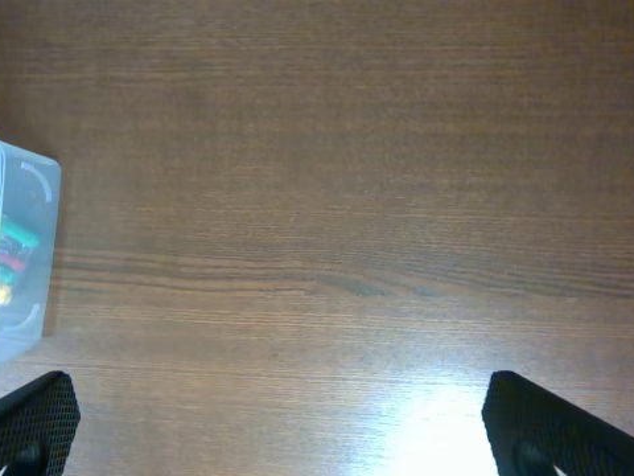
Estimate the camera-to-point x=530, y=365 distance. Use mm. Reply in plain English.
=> It's 376 mm away.
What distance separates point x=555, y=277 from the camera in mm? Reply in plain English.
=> 372 mm from the camera.
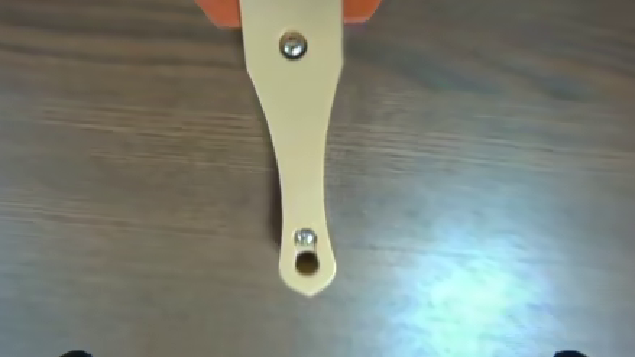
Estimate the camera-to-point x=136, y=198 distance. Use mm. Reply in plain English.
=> It's 204 mm away.
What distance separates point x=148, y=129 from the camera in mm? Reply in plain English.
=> 192 mm from the camera.
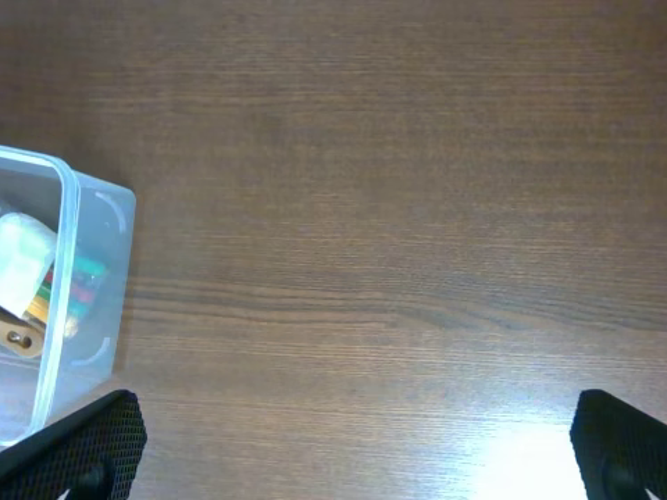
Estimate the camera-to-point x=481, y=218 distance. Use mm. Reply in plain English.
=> It's 354 mm away.
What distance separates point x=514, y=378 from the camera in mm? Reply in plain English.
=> 355 mm from the camera.
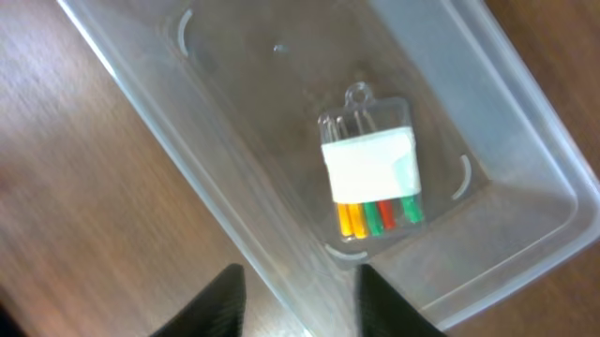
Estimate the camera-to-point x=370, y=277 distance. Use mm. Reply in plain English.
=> It's 81 mm away.
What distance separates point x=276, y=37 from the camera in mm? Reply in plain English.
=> 268 mm from the camera.
